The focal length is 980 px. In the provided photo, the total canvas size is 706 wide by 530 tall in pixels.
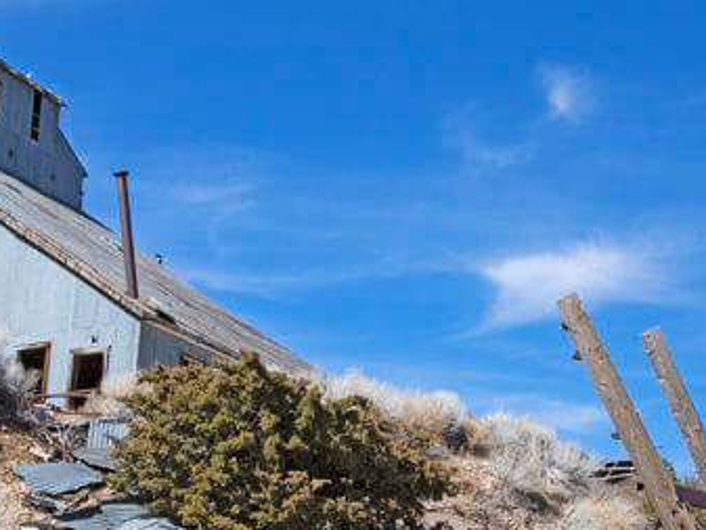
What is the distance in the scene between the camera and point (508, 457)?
16.6 metres

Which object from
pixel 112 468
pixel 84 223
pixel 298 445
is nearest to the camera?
pixel 298 445

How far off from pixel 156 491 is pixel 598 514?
24.6ft

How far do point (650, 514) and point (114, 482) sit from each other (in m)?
8.40

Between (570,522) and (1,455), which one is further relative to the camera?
(570,522)

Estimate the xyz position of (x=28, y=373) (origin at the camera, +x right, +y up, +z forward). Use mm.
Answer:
(-5550, -1867, 16436)

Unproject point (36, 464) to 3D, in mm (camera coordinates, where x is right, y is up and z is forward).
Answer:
(-3817, -2404, 11556)

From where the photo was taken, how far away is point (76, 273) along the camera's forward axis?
17937 mm

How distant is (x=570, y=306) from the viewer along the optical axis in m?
10.9

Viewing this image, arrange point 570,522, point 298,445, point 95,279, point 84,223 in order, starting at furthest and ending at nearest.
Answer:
1. point 84,223
2. point 95,279
3. point 570,522
4. point 298,445

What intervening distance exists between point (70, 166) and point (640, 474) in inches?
973

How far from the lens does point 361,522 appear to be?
9499 mm

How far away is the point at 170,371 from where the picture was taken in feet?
36.9

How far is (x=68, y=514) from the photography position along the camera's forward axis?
979cm

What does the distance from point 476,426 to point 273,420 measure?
8.74 m

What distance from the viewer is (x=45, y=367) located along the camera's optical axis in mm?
17606

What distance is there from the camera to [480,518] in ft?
44.8

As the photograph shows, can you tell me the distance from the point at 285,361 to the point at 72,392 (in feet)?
26.9

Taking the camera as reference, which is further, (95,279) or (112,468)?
(95,279)

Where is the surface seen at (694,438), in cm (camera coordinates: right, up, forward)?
(361, -186, 1050)

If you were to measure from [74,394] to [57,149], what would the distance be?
17570 millimetres

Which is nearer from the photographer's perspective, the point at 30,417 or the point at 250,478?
the point at 250,478

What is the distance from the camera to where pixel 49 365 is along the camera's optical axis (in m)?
17.5
